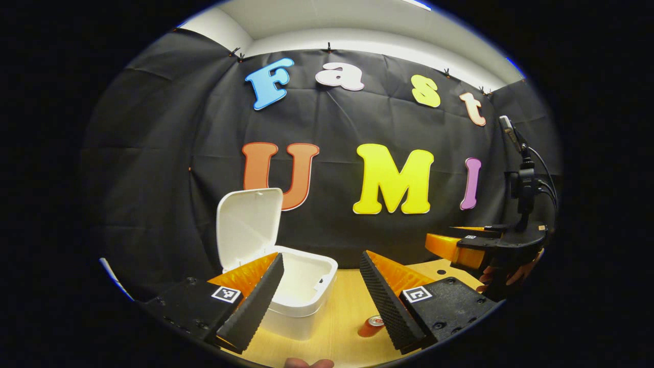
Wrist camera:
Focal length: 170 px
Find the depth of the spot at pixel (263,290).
83 millimeters.

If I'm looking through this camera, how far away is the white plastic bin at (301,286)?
369 millimeters.

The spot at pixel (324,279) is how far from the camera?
268 millimeters.

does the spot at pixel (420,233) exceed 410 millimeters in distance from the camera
Yes.

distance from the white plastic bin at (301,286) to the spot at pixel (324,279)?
161 millimeters.

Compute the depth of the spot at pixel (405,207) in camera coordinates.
582 millimeters.

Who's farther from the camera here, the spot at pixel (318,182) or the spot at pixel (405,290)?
The spot at pixel (318,182).

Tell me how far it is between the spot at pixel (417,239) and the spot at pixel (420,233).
35 millimeters.

